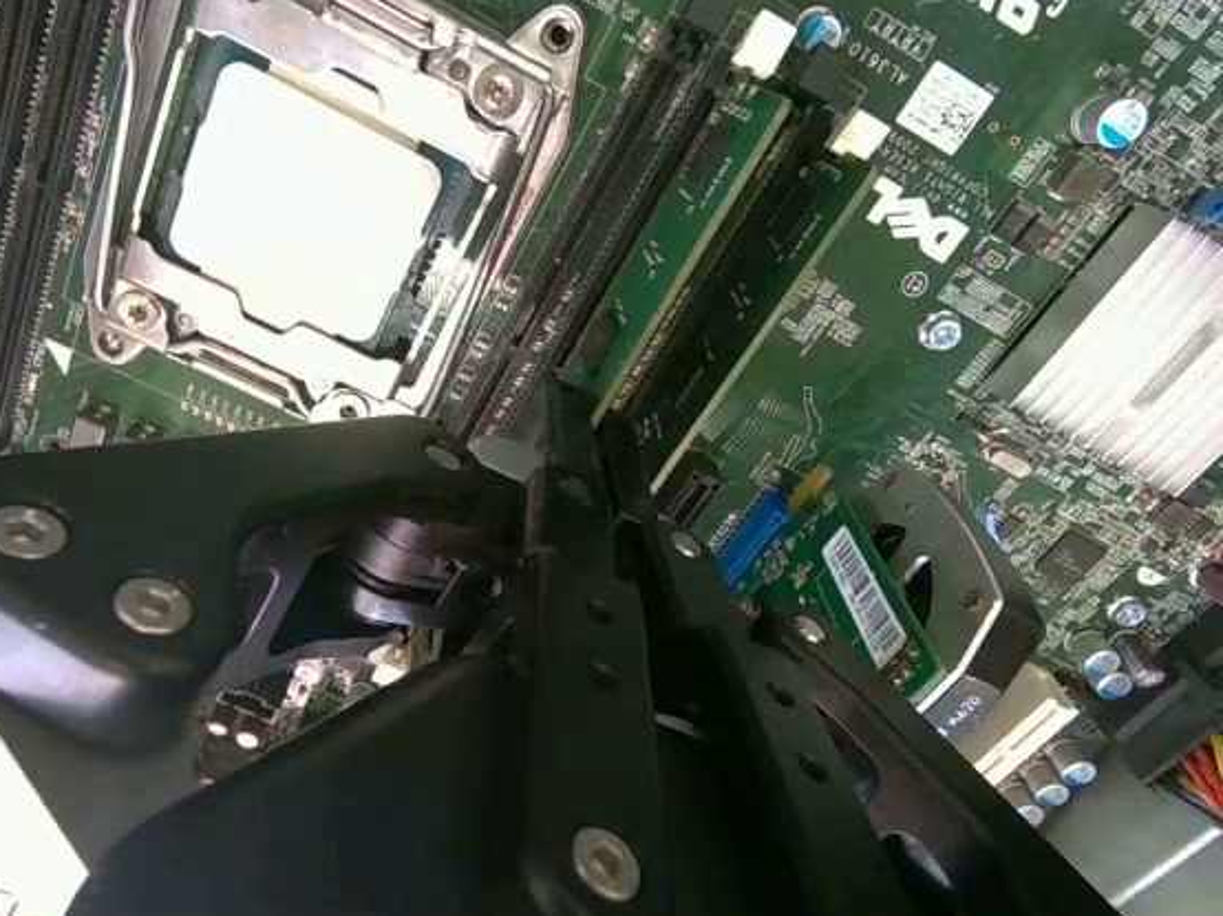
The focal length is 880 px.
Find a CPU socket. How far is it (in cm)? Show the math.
Pixel: (336, 155)
Endpoints: (111, 154), (527, 220)
Apparent size = sqrt((527 - 111)**2 + (220 - 154)**2) = 421 px
Physical size ~ 7.9 cm
Distance from the camera = focal length * physical size / apparent size = 880 * 7.9 / 421 = 16.5 cm
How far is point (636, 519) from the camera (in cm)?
13.4
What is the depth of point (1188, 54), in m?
0.148
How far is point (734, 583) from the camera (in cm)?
19.3
